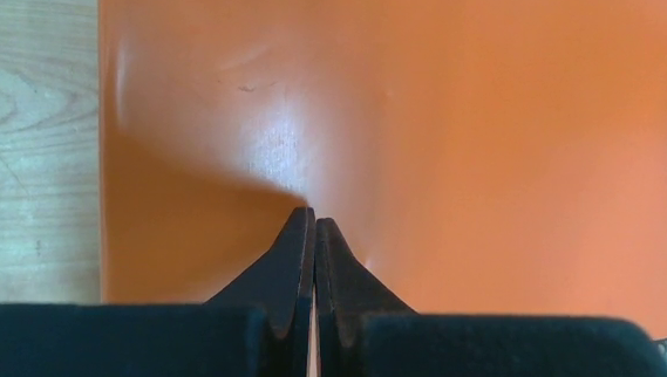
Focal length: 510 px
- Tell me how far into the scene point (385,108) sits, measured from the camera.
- Looks like 15.5 centimeters.
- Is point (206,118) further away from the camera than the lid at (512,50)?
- no
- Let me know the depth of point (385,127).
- Maybe 15.6 centimeters.
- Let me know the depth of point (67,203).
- About 18.5 centimeters from the camera.
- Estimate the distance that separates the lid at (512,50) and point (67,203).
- approx 16.9 centimeters
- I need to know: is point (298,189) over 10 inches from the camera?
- no
